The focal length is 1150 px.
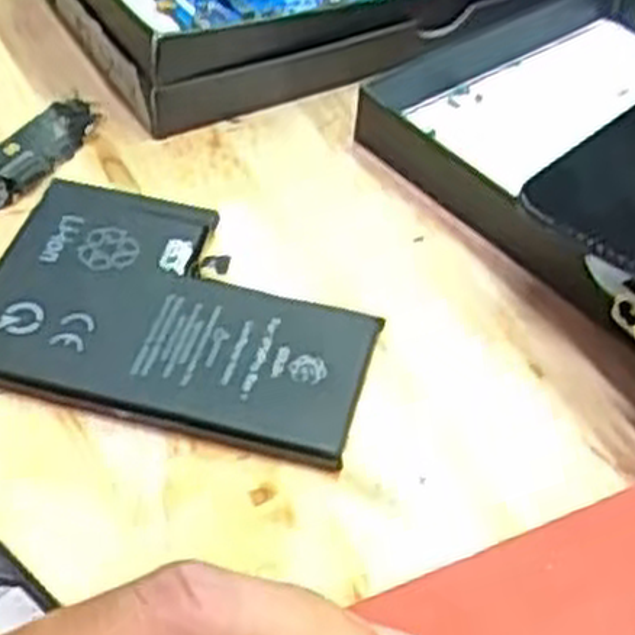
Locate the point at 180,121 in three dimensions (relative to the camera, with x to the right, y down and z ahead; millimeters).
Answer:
(-37, -52, 307)

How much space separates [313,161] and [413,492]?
106mm

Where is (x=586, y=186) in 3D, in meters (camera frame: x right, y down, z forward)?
(0.057, -0.028, 0.255)

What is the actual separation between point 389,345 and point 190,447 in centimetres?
5.2

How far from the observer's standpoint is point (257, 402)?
0.242 m

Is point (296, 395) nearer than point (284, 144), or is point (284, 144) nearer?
point (296, 395)

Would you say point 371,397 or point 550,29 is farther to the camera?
point 550,29

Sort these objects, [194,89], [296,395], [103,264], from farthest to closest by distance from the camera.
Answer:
1. [194,89]
2. [103,264]
3. [296,395]

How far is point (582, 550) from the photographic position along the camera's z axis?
218 millimetres

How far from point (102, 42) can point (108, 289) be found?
89 millimetres

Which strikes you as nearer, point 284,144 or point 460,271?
point 460,271

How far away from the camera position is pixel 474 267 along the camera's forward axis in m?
0.281

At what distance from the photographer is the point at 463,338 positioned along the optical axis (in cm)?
26.4

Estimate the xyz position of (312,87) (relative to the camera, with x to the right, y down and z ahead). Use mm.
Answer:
(-2, -63, 320)

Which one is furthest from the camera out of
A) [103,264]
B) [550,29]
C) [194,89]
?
[550,29]

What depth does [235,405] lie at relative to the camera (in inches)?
9.49

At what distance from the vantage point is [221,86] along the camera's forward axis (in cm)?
30.4

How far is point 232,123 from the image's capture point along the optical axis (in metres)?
0.312

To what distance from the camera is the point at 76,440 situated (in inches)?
9.40

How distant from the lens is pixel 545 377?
25.7cm

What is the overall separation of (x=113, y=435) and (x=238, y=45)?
0.364ft

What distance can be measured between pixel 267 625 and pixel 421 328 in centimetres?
12.7

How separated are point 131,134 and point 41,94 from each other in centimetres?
3.0
